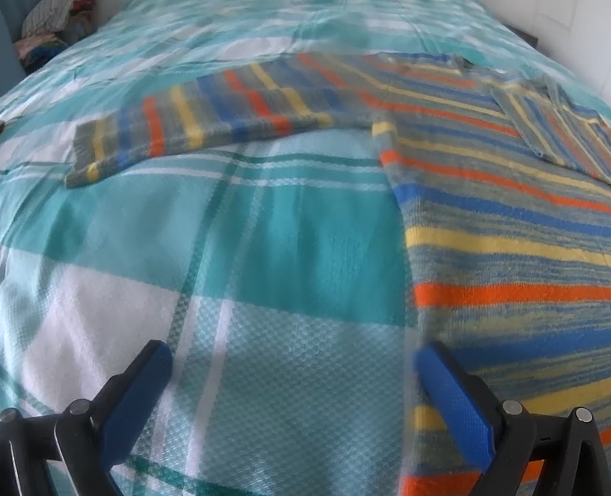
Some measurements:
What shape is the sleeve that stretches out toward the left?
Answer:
It is long and narrow, like a slightly bent tube laid flat.
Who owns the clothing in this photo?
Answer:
Can't tell from the photo.
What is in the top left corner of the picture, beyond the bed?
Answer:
It looks like a pile of crumpled fabric or clothes.
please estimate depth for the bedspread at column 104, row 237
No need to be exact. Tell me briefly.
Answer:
Estimated at 138 mm.
